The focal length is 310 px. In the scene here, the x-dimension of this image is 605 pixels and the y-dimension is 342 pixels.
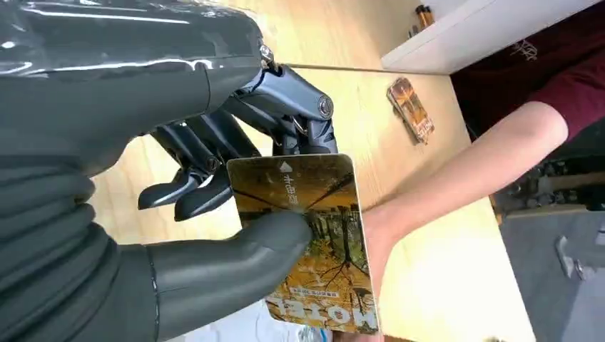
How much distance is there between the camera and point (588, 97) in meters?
0.49

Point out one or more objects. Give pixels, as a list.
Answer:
- yellow-brown printed card (314,236)
